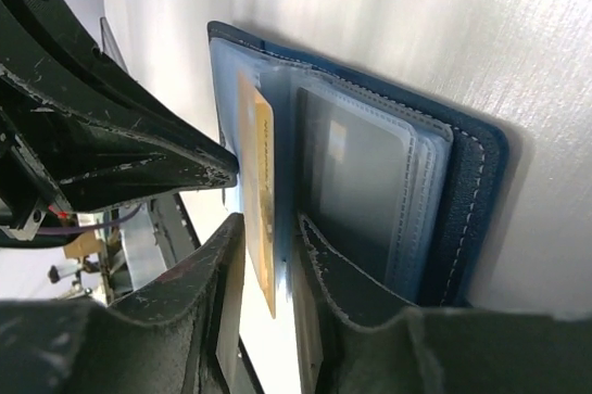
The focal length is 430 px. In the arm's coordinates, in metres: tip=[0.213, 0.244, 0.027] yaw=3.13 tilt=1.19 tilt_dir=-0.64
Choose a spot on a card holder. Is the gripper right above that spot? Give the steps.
Card holder: at (478, 159)
Where the gripper would land: (269, 220)
Offset right in the image ≈ 0.067 m
Offset up in the image ≈ 0.039 m
Image right, in the arm's axes = (cos(yaw), sin(yaw)) = (cos(3.13), sin(3.13)) = (-1.000, 0.012)
Image up, in the arm's axes = (-sin(yaw), cos(yaw)) = (-0.012, -1.000)
Move = offset right * image right + offset up * image up = 0.067 * (-1.000, 0.012) + 0.039 * (-0.012, -1.000) = (-0.067, -0.038) m
Target = tip + move = (0.213, 0.244) + (-0.067, -0.038) = (0.146, 0.206) m
Distance to move = sqrt((-0.067)^2 + (-0.038)^2) = 0.077 m
Lined up (within 0.02 m)? 0.077 >= 0.02, so no
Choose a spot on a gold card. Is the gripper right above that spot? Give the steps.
Gold card: at (255, 121)
Where the gripper would land: (269, 220)
Offset right in the image ≈ -0.005 m
Offset up in the image ≈ 0.035 m
Image right, in the arm's axes = (cos(yaw), sin(yaw)) = (cos(3.13), sin(3.13)) = (-1.000, 0.012)
Image up, in the arm's axes = (-sin(yaw), cos(yaw)) = (-0.012, -1.000)
Move = offset right * image right + offset up * image up = -0.005 * (-1.000, 0.012) + 0.035 * (-0.012, -1.000) = (0.005, -0.035) m
Target = tip + move = (0.213, 0.244) + (0.005, -0.035) = (0.218, 0.209) m
Distance to move = sqrt(0.005^2 + (-0.035)^2) = 0.035 m
Lined up (within 0.02 m)? 0.035 >= 0.02, so no
